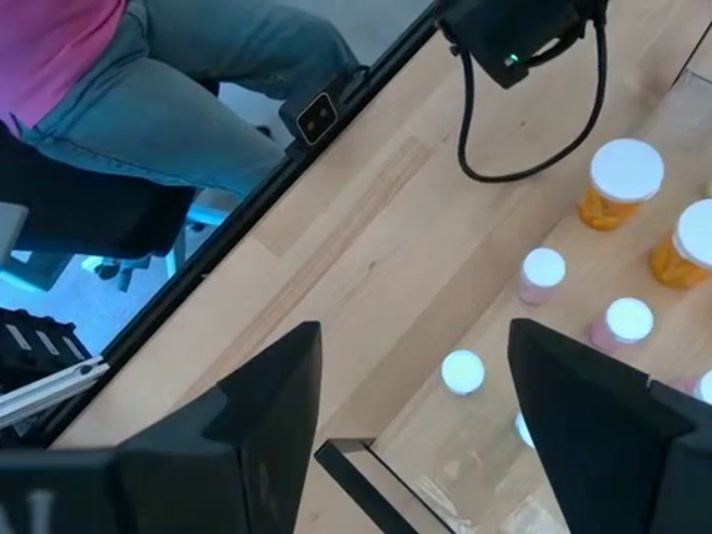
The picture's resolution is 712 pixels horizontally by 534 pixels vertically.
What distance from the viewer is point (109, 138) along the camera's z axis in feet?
2.596

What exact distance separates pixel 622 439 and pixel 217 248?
0.466m

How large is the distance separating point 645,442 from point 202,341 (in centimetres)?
44.7

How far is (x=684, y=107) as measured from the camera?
384 millimetres

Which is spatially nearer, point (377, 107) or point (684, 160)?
point (684, 160)

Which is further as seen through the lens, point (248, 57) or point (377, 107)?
point (248, 57)

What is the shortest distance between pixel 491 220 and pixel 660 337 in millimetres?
167

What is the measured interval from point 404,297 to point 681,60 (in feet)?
1.147

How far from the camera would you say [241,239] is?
50.1cm

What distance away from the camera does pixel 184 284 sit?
490 mm

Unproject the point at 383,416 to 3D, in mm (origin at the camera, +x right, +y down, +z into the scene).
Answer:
(23, 124, 402)

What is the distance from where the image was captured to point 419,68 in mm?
511

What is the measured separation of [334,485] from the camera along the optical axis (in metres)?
0.393

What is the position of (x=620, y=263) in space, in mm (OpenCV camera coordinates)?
(201, -3, 356)

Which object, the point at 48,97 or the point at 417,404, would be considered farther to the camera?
the point at 48,97

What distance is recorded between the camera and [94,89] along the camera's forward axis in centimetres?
76.2

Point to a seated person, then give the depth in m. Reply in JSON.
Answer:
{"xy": [123, 89], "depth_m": 0.775}

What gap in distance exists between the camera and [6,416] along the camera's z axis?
1.404 ft
